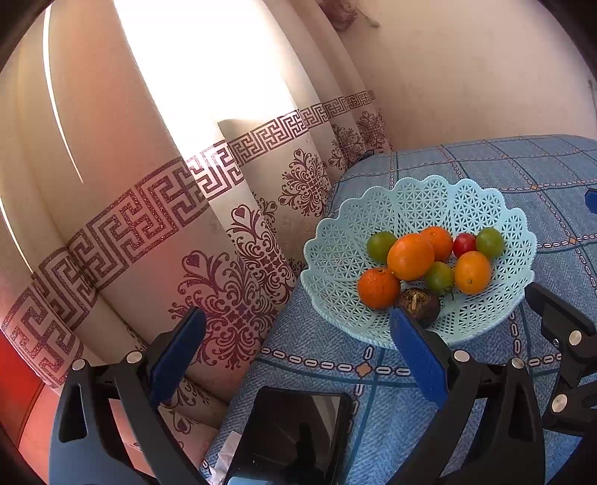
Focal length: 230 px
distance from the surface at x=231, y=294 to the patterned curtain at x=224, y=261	0.030 meters
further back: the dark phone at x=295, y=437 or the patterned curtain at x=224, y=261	The patterned curtain
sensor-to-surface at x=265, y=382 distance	0.175 meters
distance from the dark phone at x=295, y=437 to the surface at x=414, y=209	0.265 meters
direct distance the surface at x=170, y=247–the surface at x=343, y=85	0.763 meters
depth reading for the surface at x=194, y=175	0.208 meters
